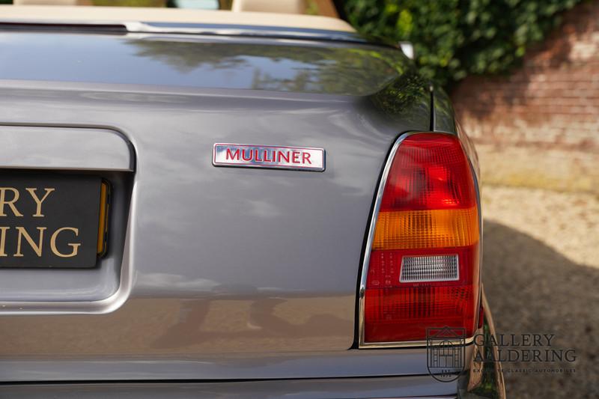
Prompt: Quick check: width of the red tail light lens located at <424, 244>?
Response: 13.3 centimeters

Prompt: Quick check: width of the chrome reveal molding located at <368, 253>?
Response: 16.1 centimeters

Prompt: The red tail light lens located at <424, 244> — how long is it?
Response: 25.9 centimeters

Prompt: The mulliner badge: how long?
Response: 13.4 centimeters

Prompt: I'd like the real length of the chrome reveal molding located at <368, 253>, please.
Response: 26.2 centimeters

